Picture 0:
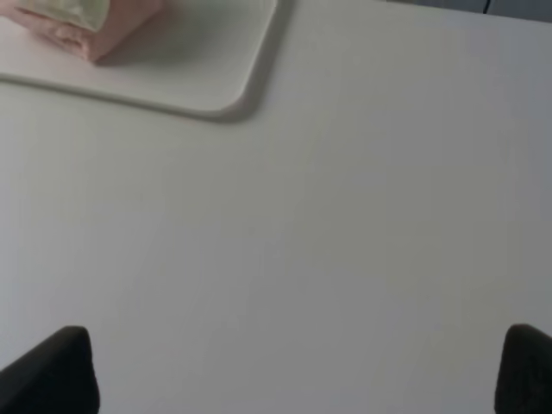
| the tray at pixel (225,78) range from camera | 52.4 centimeters. |
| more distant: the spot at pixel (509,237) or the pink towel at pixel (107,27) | The pink towel at pixel (107,27). |
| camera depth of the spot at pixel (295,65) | 53.3 centimeters. |
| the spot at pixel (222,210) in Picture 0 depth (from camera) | 43.8 centimeters. |
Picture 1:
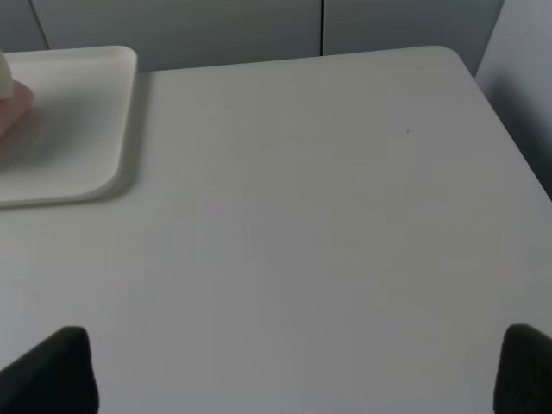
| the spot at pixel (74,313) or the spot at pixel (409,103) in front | The spot at pixel (74,313). |
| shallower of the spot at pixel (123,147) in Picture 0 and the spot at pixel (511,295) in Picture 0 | The spot at pixel (511,295) in Picture 0. |
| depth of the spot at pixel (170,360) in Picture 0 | 37.0 centimeters. |
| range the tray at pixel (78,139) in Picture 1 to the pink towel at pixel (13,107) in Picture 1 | 8.7 centimeters. |
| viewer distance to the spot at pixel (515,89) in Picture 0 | 52.2 centimeters. |
